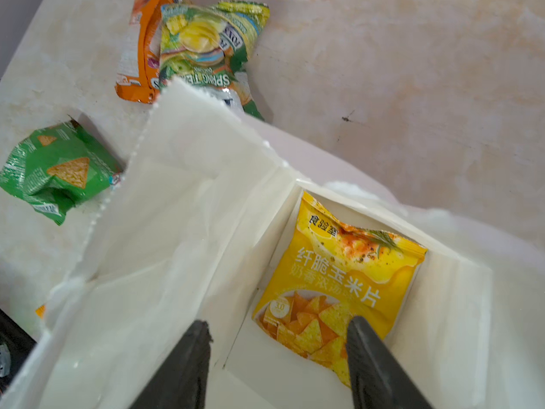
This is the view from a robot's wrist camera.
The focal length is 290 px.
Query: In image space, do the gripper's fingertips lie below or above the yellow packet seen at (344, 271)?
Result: Below
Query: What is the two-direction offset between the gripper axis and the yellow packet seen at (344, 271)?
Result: 70 mm right / 129 mm down
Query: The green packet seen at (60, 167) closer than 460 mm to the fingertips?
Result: Yep
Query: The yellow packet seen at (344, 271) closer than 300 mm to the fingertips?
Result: Yep
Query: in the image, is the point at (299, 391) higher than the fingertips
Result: Nope
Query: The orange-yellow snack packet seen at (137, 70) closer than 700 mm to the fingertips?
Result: Yep
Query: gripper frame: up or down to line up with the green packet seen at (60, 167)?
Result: Down
